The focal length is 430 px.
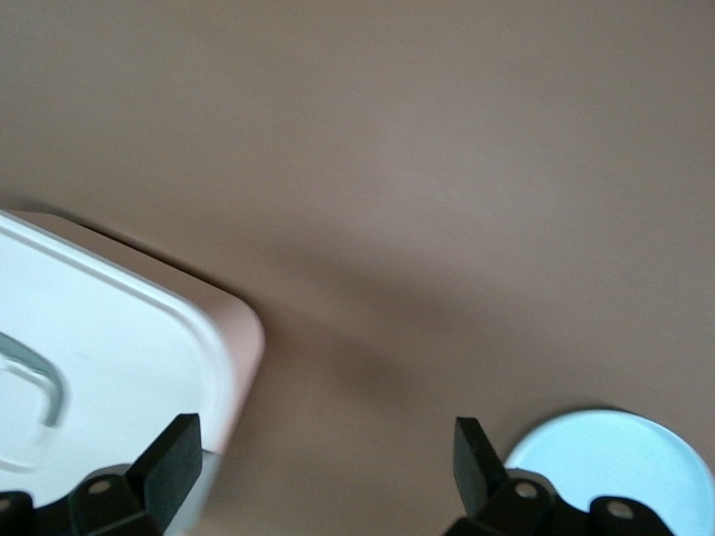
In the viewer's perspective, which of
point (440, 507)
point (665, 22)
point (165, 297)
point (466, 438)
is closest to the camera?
point (466, 438)

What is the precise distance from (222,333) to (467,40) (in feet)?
1.052

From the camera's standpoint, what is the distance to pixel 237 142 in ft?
1.371

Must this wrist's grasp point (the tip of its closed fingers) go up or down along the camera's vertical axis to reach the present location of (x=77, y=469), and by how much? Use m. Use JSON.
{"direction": "down", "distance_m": 0.079}

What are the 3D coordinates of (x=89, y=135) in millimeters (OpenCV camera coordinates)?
(-276, -137, 438)

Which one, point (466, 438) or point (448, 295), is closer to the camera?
point (466, 438)

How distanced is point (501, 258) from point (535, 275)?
1.36 inches

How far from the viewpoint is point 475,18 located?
0.376 metres

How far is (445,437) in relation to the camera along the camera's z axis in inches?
16.62

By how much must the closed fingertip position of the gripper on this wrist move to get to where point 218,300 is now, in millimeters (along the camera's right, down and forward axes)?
(-109, -33, 201)

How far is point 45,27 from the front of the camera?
431 millimetres

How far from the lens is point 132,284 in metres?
0.284

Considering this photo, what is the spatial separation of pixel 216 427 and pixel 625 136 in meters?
0.400

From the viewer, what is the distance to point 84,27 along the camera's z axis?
0.425 meters

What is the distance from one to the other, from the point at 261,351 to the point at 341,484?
16.0cm

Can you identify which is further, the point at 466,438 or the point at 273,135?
the point at 273,135

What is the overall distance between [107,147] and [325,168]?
8.97 inches

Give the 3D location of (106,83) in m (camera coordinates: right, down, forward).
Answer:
(-0.254, -0.187, 0.429)

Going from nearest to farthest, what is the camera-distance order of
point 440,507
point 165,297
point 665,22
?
point 165,297 < point 665,22 < point 440,507

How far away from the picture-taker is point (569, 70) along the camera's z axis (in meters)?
0.370

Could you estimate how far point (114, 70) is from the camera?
42.6 cm

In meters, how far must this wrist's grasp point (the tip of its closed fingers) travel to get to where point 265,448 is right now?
0.326

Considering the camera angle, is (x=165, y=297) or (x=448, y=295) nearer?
(x=165, y=297)

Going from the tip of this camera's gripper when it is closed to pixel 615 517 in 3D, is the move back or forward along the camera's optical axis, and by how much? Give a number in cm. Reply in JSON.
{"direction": "back", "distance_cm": 7.1}

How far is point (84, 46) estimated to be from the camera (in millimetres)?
427

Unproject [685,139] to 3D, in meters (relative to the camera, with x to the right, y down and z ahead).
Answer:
(0.276, -0.111, 0.363)

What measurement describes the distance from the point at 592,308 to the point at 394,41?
30.0 centimetres
